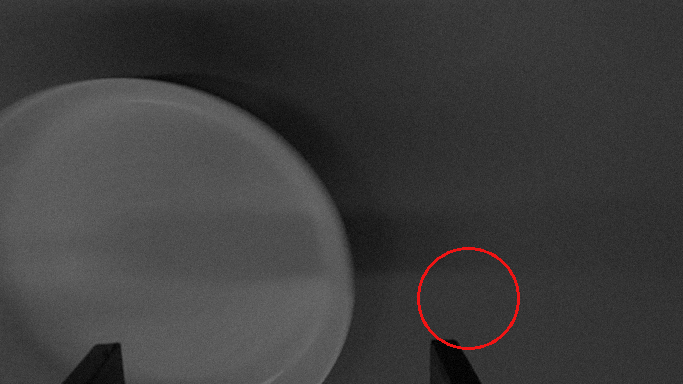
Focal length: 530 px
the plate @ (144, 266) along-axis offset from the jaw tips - 7.7 cm
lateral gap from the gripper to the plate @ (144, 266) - left: 6.4 cm
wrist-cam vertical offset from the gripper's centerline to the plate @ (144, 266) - up: 0.2 cm
